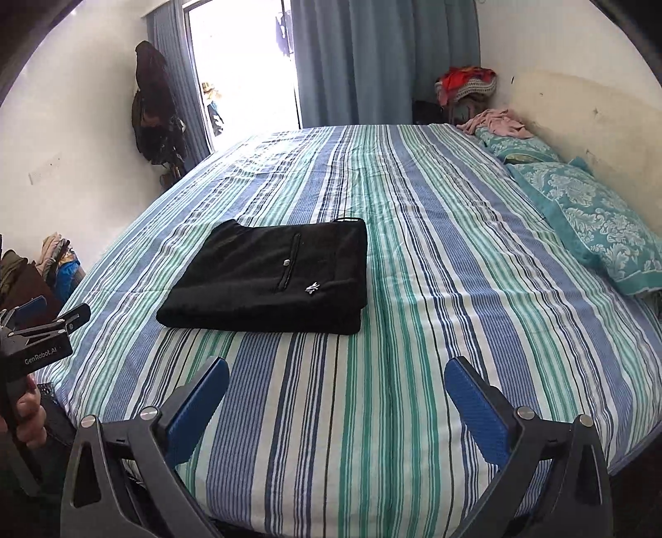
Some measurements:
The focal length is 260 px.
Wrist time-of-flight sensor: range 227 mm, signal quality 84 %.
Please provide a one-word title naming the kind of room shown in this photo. Bedroom
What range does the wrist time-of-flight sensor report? The wrist time-of-flight sensor reports a range of 227 mm.
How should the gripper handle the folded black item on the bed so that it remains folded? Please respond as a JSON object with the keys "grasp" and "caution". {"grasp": "Pinch all of the folded layers together at one edge and lift slowly.", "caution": "Avoid gripping only the top layer or catching the zip, as the item may unfold."}
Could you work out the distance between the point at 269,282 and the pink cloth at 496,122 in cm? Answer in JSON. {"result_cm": 140.6}
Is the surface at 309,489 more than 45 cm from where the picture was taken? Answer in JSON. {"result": false}
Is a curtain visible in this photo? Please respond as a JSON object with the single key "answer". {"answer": "yes"}
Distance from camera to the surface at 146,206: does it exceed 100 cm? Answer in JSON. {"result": true}
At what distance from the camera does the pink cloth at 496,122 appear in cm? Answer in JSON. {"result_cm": 94.1}
